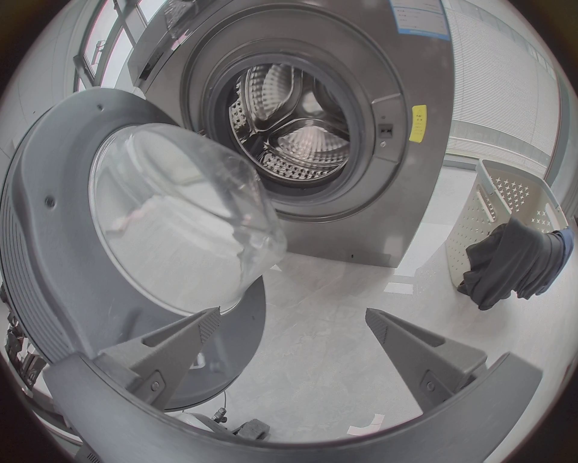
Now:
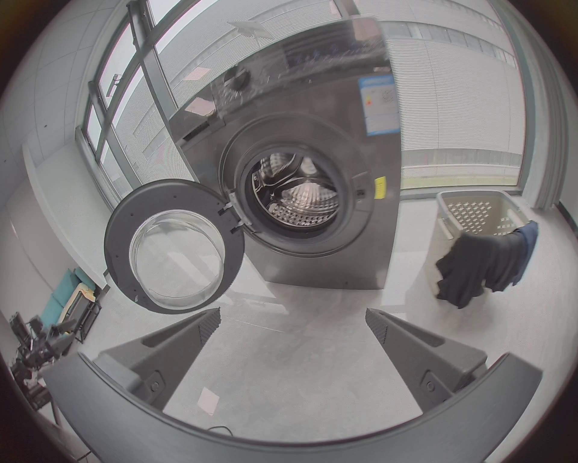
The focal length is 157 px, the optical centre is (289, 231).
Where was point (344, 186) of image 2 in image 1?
[359, 116]
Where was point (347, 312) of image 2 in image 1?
[350, 290]
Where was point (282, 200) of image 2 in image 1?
[277, 149]
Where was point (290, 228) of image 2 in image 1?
[282, 181]
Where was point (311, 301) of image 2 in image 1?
[309, 273]
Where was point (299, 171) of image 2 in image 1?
[299, 109]
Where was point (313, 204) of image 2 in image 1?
[316, 155]
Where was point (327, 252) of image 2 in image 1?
[331, 216]
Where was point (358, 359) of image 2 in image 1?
[356, 347]
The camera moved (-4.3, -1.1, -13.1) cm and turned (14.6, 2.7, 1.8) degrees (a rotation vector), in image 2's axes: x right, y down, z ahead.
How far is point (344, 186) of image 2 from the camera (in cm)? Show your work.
Same point in image 1: (359, 116)
Lens distortion: too large to triangulate
Depth: about 36.0 cm
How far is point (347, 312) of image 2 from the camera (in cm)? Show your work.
Same point in image 1: (350, 290)
Lens distortion: too large to triangulate
Depth: about 58.1 cm
